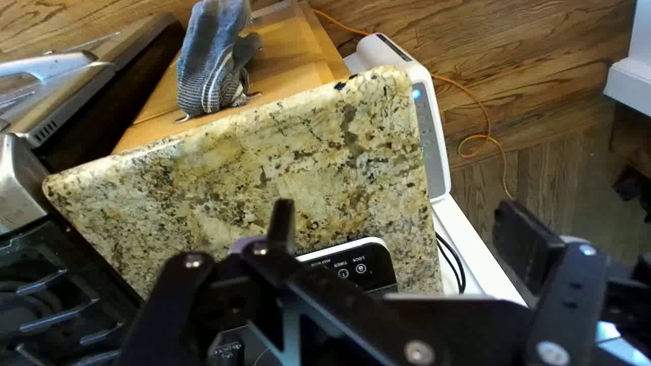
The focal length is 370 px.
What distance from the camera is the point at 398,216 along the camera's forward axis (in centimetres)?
51.3

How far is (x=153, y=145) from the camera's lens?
0.410m

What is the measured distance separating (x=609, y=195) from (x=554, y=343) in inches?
91.54

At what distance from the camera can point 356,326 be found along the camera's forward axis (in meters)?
0.077

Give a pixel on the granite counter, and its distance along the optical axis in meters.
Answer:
[305,168], 0.445 meters

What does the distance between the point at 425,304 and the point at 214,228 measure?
0.417m

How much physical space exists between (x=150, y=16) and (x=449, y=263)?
1.169m

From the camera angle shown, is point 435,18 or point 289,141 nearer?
point 289,141

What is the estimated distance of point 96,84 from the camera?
605 millimetres

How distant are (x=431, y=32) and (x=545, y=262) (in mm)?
1329

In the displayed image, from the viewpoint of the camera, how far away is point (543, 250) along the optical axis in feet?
0.417

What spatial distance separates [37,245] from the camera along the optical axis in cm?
42.7

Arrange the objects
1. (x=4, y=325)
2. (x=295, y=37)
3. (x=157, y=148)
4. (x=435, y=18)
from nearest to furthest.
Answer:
(x=157, y=148) → (x=4, y=325) → (x=295, y=37) → (x=435, y=18)

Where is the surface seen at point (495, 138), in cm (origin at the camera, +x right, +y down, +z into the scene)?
(71.7, -19.7, 159.6)

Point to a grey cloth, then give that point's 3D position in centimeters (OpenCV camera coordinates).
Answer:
(211, 66), at (-17.3, -17.4, 55.5)

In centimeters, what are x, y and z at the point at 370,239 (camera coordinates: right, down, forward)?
(5.5, 7.2, 48.2)

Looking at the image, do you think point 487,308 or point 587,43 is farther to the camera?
point 587,43

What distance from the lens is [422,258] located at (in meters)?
0.569

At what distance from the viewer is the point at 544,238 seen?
5.01 inches
